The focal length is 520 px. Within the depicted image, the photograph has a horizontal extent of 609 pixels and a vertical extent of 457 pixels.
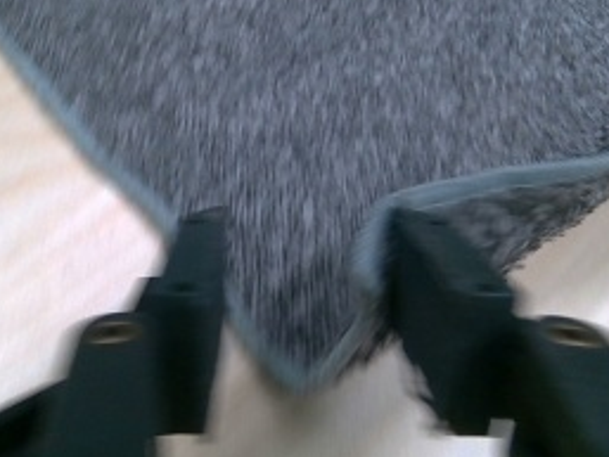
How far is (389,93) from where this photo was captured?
18.2 cm

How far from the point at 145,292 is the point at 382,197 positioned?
0.312 ft

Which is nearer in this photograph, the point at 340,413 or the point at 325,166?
the point at 340,413

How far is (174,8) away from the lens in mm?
191

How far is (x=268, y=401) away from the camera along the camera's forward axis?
0.125m

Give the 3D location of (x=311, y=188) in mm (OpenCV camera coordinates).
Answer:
(2, -12, 157)

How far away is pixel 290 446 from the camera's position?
12.0cm

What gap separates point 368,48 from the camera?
193mm

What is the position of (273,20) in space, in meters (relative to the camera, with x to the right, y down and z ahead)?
(-0.012, -0.079, 0.194)

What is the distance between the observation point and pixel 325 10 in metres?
0.201

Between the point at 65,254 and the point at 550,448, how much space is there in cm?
12.1

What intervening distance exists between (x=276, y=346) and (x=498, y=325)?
67 mm

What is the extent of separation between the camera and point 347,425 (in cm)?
12.4

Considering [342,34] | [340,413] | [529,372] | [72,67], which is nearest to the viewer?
[529,372]

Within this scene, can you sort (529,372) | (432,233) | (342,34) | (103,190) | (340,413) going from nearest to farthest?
1. (529,372)
2. (432,233)
3. (340,413)
4. (103,190)
5. (342,34)

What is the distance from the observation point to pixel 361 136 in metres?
0.170

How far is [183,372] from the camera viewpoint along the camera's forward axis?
0.253ft

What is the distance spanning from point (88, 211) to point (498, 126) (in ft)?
0.448

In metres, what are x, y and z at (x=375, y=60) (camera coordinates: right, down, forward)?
(0.026, -0.061, 0.190)

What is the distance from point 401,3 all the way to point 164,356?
183 millimetres

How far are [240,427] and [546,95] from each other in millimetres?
156

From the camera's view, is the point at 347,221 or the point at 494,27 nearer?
the point at 347,221

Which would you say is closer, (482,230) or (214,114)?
(482,230)
